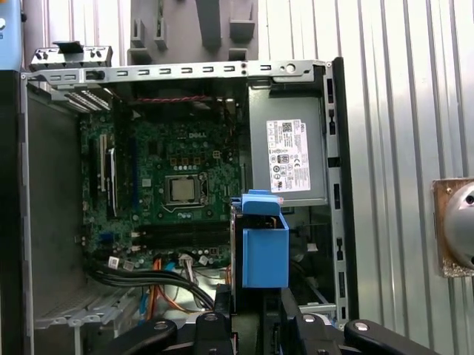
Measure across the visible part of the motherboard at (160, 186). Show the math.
Physical size ≈ 24.2 cm
Opposite edges: (82, 187), (240, 185)
Apparent size = √((240 - 82)² + (187 - 185)²) = 158 px
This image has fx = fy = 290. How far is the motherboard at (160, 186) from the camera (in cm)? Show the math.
Distance = focal length · physical size / apparent size = 290 · 24.2 / 158 = 44.4 cm
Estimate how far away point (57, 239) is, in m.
0.38
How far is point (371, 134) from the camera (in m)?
0.48
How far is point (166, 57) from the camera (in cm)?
46.6
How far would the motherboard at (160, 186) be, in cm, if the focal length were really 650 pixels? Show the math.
Distance = focal length · physical size / apparent size = 650 · 24.2 / 158 = 99.6 cm
